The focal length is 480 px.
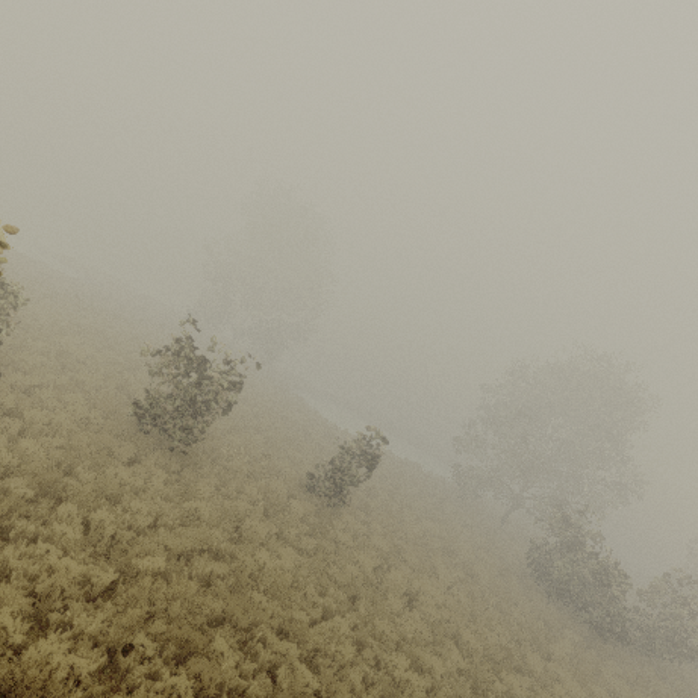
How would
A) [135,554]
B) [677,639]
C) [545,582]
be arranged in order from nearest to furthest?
[135,554] → [677,639] → [545,582]

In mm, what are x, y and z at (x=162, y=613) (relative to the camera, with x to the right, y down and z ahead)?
(-3001, 4236, 7424)

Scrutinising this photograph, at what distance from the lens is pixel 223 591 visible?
8.80 metres

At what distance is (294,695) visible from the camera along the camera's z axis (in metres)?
7.50

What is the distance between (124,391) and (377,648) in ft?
40.3

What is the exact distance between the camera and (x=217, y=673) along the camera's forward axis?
21.4 ft

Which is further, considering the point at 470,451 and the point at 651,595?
the point at 470,451

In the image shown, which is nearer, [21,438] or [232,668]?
[232,668]

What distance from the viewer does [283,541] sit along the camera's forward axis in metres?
12.8

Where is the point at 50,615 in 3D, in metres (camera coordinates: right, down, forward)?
(-4.08, 3.64, 6.17)

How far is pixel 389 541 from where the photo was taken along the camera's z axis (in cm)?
1696

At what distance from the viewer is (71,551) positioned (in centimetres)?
717

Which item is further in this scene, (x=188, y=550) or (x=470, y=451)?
(x=470, y=451)

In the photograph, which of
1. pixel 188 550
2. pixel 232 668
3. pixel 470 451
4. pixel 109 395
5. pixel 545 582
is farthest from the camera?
pixel 470 451

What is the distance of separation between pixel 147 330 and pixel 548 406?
29.0 m

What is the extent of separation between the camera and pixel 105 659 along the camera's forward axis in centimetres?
600

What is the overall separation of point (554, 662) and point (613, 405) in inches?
988

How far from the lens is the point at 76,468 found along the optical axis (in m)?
10.2

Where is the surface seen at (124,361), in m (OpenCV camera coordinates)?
(-10.73, 0.59, 22.01)

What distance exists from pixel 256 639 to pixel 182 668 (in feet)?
7.40

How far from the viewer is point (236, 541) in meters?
11.9

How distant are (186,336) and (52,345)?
7456 millimetres
